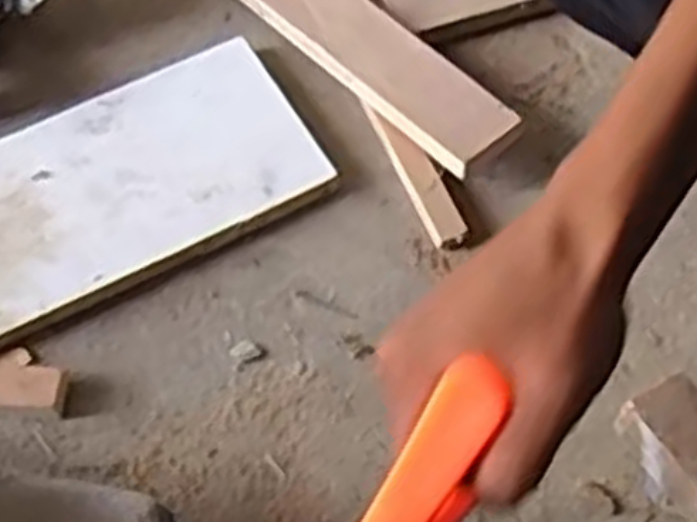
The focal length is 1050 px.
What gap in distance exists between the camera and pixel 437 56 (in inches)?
29.32

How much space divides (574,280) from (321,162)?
395 mm

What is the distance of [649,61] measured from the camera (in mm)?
362

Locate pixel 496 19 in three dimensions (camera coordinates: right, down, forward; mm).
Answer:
(110, -173, 790)

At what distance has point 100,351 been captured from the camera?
0.671 meters

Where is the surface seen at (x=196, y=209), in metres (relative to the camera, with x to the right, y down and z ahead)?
(-0.096, -0.031, 0.699)

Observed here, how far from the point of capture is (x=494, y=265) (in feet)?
1.155

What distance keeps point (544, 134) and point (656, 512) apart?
28.0 cm

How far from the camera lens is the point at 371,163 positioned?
2.420ft

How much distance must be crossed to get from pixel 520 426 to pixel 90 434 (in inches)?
15.17

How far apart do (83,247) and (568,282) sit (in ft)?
1.386

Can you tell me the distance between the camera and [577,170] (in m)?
0.356

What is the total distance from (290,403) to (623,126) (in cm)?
34.0

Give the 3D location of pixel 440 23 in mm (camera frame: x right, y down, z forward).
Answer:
(69, -167, 779)

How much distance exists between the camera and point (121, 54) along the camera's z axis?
31.28 inches

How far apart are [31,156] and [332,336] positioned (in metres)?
0.235

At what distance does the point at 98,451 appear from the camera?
63.1 cm

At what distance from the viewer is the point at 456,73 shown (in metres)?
0.735
